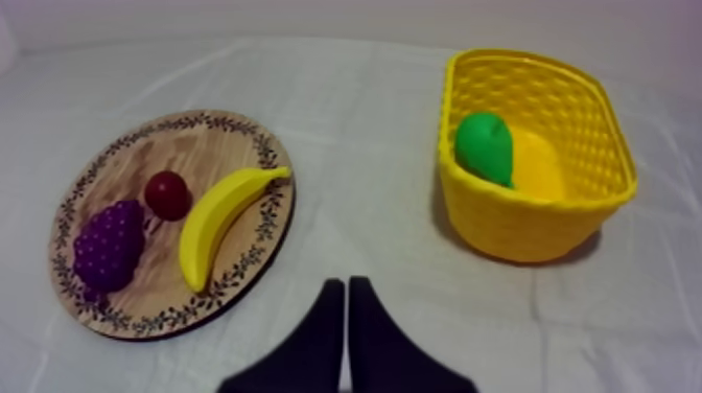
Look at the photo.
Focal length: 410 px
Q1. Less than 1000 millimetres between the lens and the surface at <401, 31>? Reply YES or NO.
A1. YES.

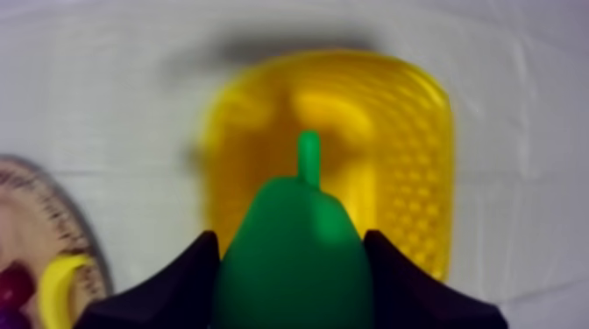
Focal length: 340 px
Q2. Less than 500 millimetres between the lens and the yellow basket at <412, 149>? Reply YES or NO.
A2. YES.

